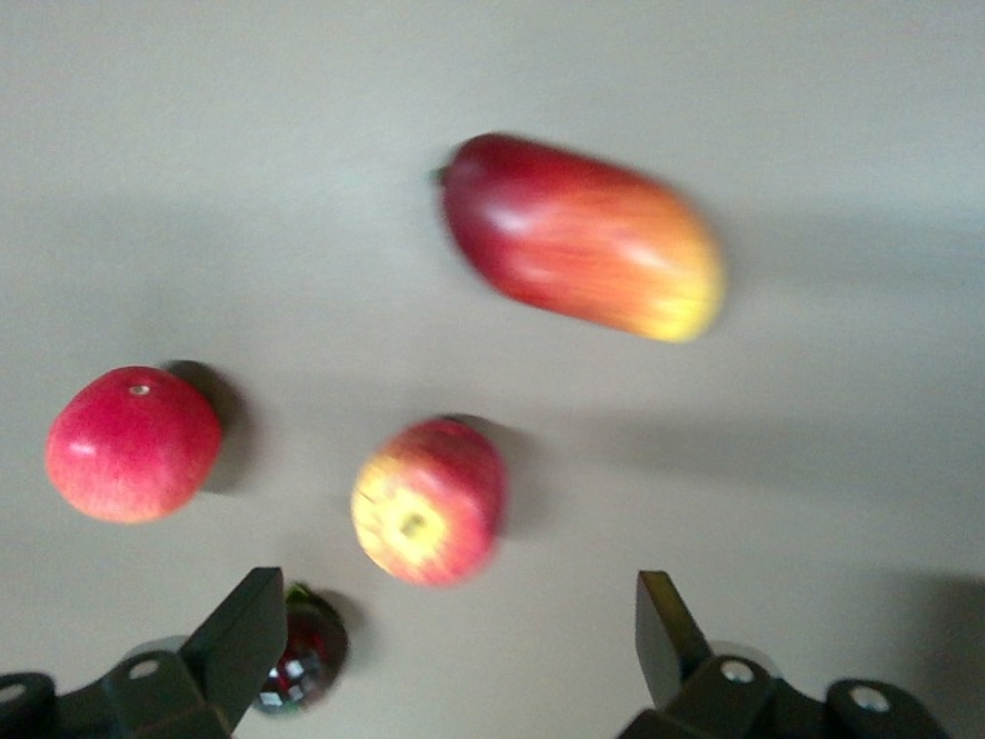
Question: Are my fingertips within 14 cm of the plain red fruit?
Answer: nope

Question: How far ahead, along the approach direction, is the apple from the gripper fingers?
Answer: about 9.0 cm

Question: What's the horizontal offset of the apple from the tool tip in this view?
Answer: left 1.9 cm

